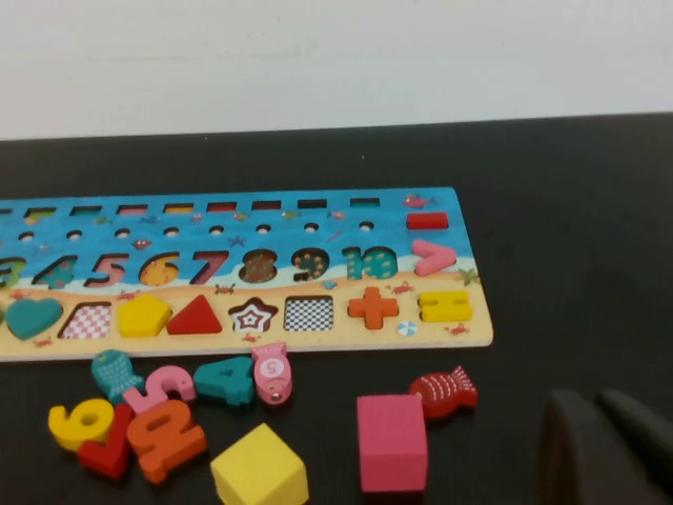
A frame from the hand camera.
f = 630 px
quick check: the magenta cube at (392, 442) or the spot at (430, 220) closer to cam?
magenta cube at (392, 442)
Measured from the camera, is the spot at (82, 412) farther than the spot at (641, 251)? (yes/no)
no
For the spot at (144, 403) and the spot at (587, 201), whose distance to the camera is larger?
spot at (587, 201)
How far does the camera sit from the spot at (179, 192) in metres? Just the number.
0.572
